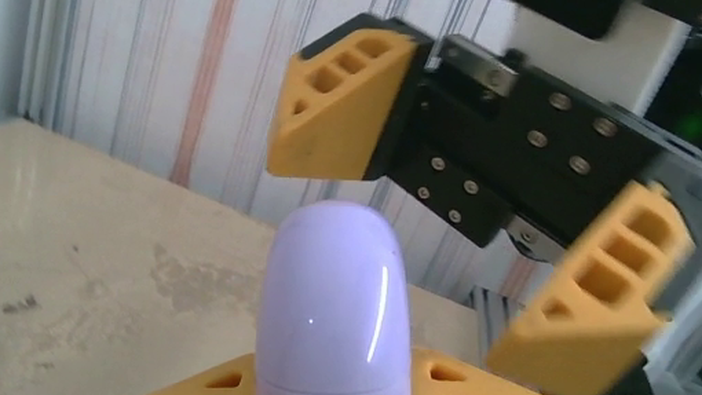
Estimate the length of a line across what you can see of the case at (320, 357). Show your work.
Real size ≈ 2.0 cm
Edge pixels: (255, 357), (410, 357)
Size in pixels = 410 - 255 = 155 px
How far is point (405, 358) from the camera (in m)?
0.068
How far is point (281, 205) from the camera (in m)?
0.822
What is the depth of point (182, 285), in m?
0.568
